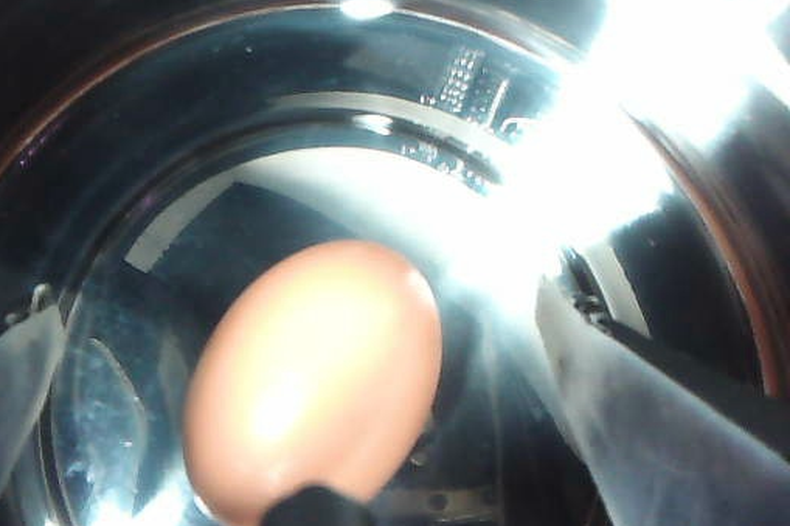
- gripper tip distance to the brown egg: 2.3 cm
